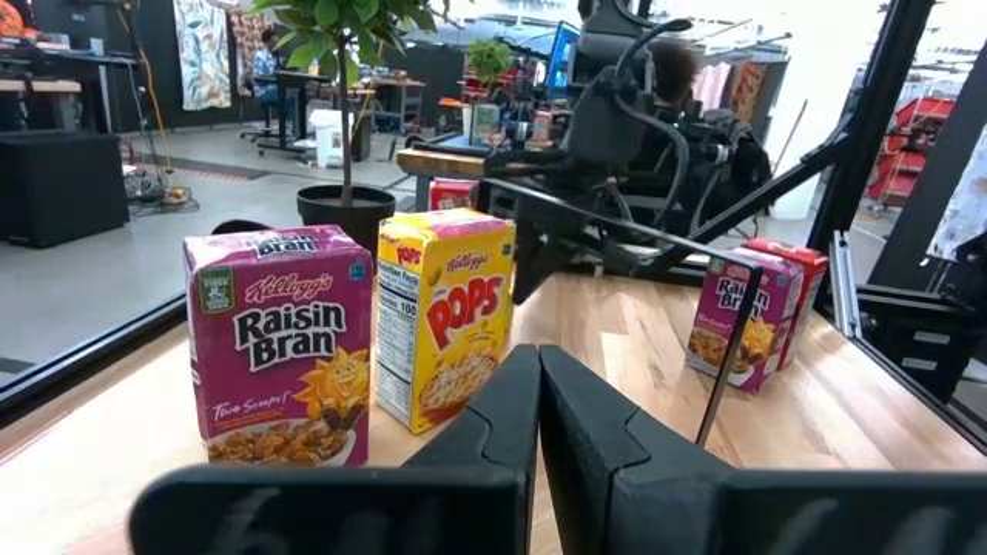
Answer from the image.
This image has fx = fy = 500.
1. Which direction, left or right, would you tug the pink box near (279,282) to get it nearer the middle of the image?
right
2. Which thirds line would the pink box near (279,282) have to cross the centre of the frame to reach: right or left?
right
